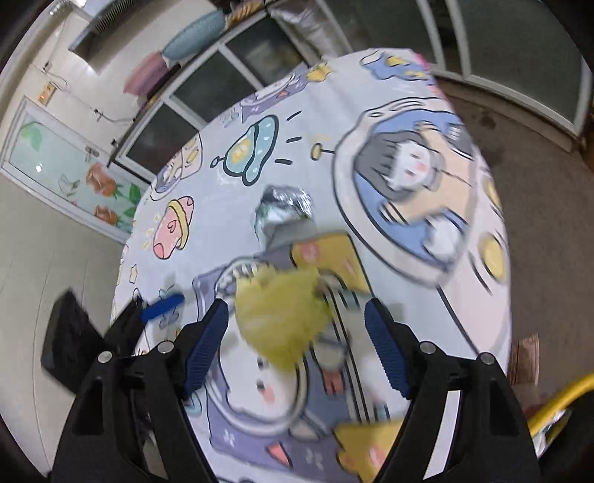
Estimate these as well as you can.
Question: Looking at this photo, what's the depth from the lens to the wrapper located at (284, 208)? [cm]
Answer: Approx. 22.7cm.

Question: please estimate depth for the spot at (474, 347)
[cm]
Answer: Approx. 12.3cm.

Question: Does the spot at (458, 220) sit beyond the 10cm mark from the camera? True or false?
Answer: True.

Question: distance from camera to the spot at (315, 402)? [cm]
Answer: Approx. 17.0cm.

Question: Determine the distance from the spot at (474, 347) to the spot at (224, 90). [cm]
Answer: Approx. 160.1cm.

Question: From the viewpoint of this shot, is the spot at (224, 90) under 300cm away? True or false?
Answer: True.

